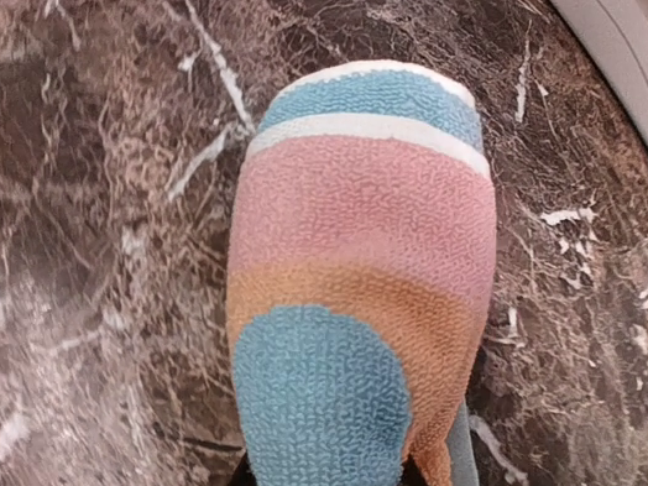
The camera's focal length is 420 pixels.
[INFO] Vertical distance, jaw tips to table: 0.023 m
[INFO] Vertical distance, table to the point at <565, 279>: 0.000 m
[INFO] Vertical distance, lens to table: 0.127 m
